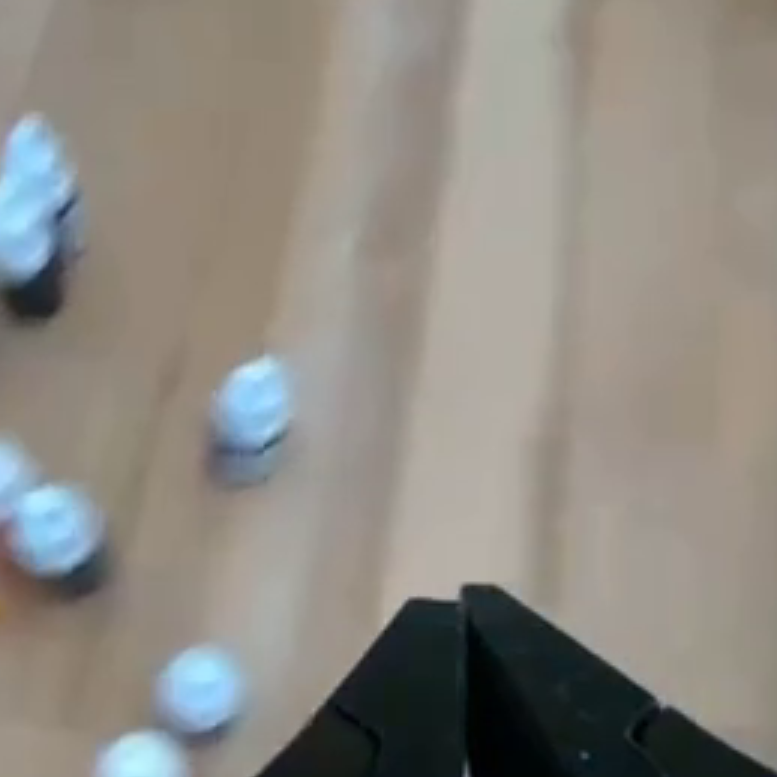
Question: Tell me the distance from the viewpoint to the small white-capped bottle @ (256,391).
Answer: about 9.3 inches

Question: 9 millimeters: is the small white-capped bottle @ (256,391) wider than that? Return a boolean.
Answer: true

